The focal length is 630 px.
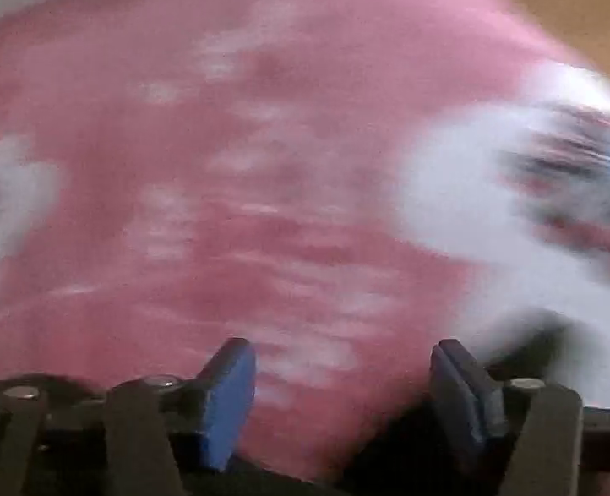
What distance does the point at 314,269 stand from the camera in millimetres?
298

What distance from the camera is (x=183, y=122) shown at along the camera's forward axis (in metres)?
0.43

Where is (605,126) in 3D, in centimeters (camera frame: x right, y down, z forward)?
(14.8, -6.1, 28.4)

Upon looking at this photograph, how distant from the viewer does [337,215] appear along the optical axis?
315 millimetres

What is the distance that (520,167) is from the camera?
0.942 feet

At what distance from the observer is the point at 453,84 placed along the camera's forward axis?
347 mm

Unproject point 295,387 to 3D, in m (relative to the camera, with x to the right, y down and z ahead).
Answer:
(-0.004, 0.058, 0.260)

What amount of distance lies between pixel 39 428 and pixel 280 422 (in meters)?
0.18

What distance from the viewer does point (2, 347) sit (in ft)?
1.17

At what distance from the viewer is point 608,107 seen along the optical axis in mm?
296

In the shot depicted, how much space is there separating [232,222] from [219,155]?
0.07m

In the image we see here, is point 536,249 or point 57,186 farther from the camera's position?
point 57,186

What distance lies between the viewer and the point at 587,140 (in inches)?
11.04

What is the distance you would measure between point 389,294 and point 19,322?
238 mm

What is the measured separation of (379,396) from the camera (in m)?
0.24

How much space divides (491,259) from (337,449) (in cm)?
10.2

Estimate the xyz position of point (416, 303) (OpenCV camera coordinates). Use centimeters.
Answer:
(4.7, 2.4, 26.3)

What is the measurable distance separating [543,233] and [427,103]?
4.70 inches

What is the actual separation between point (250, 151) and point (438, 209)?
136 millimetres
